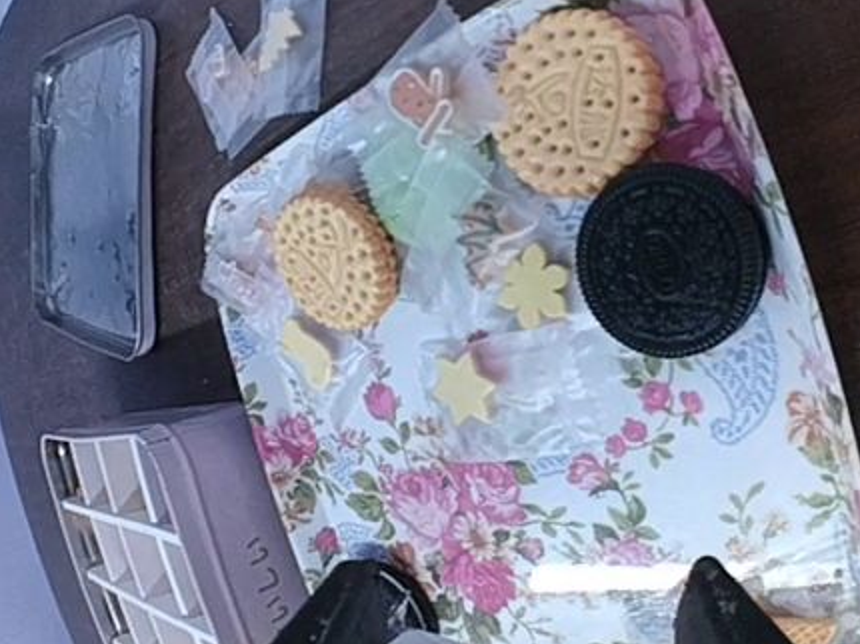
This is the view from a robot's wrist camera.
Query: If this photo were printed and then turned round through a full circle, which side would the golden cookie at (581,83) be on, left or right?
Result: right
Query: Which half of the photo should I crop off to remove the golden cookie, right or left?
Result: right
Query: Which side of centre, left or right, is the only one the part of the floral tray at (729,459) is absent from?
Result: left
